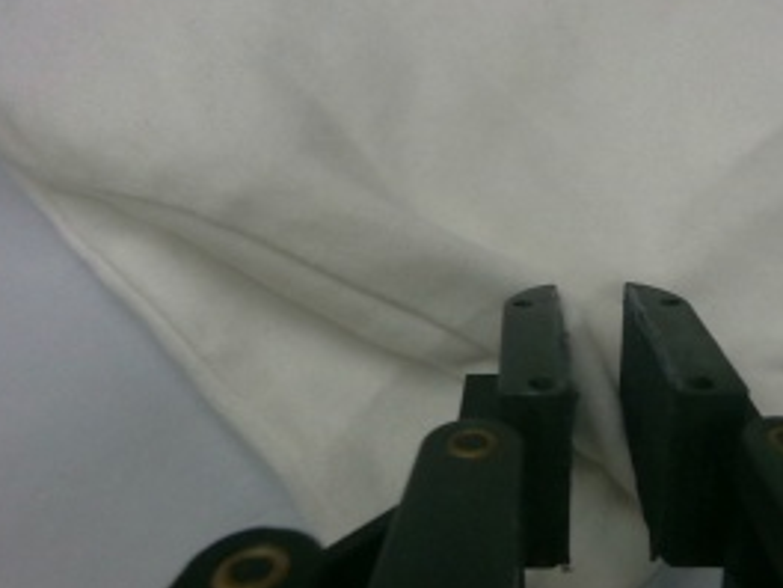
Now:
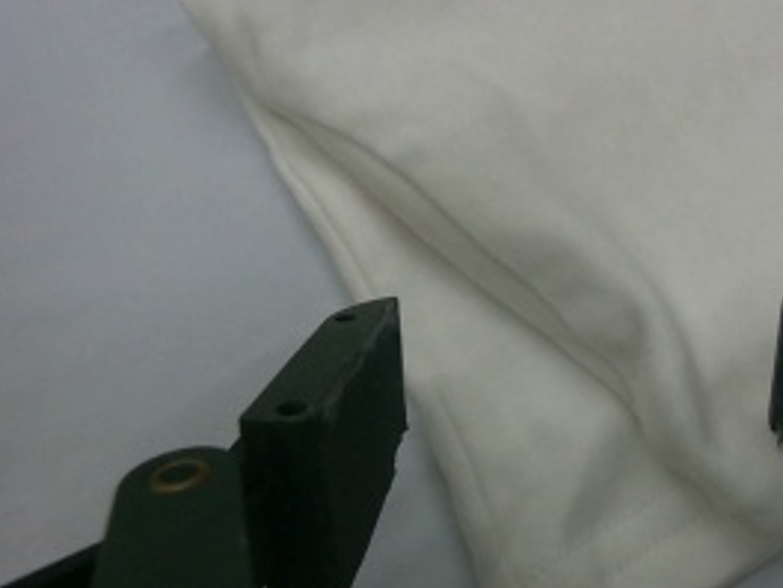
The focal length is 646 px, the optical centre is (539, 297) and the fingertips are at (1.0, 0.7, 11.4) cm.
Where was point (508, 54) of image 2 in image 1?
[303, 53]
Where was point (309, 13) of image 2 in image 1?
[60, 67]
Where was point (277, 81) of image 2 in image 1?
[56, 162]
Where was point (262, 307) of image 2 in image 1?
[87, 405]
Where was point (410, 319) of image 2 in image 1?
[253, 382]
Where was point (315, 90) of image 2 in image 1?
[100, 159]
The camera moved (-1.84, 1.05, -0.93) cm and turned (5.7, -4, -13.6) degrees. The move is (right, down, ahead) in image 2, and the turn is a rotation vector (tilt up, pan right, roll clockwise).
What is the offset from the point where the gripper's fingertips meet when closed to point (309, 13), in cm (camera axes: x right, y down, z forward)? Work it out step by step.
Match in image 1: (60, 67)
Lens distortion: small
Corrected for the turn = (60, 67) rotated by (-5.7, 4, 13.6) degrees = (195, 53)
Parallax in x = 195 − 309 = -114 px
Pixels from centre = 195 − 539 = -344 px
Depth = (focal length × move right − pixels from centre × move ahead) ÷ parallax = (646 × (-1.84) − (-344) × (-0.93)) ÷ (-114) = (-1188.64 − 319.92) ÷ (-114) = -1508.56 ÷ (-114) = 13.2 cm
Right of the camera = (x − centre x) × depth ÷ focal length = (309 − 539) × 13.2 ÷ 646 = -4.7 cm
Down from the camera = (y − centre y) × depth ÷ focal length = (13 − 297) × 13.2 ÷ 646 = -5.8 cm
Offset = (right, down, depth) − fingertips = (-4.7, -5.8, 13.2) − (1.0, 0.7, 11.4) = (-5.7, -6.5, 1.8) cm
Between the fingers? no
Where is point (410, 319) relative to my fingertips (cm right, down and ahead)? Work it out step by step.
Match in image 1: (253, 382)
Lens distortion: small
Corrected for the turn = (253, 382) rotated by (-5.7, 4, 13.6) degrees = (283, 381)
Parallax in x = 283 − 410 = -127 px
Pixels from centre = 283 − 539 = -256 px
Depth = (focal length × move right − pixels from centre × move ahead) ÷ parallax = (646 × (-1.84) − (-256) × (-0.93)) ÷ (-127) = (-1188.64 − 238.08) ÷ (-127) = -1426.72 ÷ (-127) = 11.2 cm
Right of the camera = (x − centre x) × depth ÷ focal length = (410 − 539) × 11.2 ÷ 646 = -2.2 cm
Down from the camera = (y − centre y) × depth ÷ focal length = (319 − 297) × 11.2 ÷ 646 = 0.4 cm
Offset = (right, down, depth) − fingertips = (-2.2, 0.4, 11.2) − (1.0, 0.7, 11.4) = (-3.2, -0.3, -0.2) cm
Between the fingers? maybe
